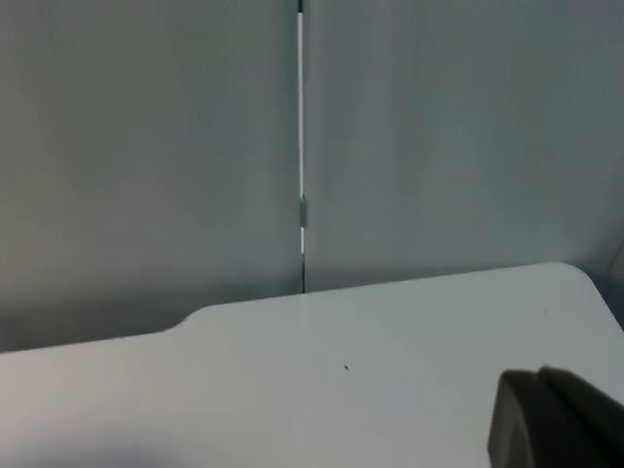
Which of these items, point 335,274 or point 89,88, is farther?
point 335,274

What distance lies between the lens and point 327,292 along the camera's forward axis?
28.95 inches

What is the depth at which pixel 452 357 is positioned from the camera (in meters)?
0.67

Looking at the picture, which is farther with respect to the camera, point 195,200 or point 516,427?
point 195,200

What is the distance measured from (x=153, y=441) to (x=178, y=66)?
36.7cm

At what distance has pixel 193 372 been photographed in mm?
662

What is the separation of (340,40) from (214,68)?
115 mm

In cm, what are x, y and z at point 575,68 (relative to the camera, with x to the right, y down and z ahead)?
(25.1, -17.3, 56.9)

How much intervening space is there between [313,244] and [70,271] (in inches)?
11.26

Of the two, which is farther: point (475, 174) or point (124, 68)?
point (475, 174)

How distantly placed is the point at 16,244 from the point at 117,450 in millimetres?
252

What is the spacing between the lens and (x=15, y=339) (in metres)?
0.78

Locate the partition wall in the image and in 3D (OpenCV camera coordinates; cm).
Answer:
[147, 147], at (-16.0, -10.1, 58.4)

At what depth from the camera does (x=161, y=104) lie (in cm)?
55.1

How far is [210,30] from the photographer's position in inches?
19.92

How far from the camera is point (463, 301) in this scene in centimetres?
72.3

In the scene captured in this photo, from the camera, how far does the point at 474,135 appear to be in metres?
0.61

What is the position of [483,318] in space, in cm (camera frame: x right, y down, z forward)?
(20.4, 8.0, 70.6)
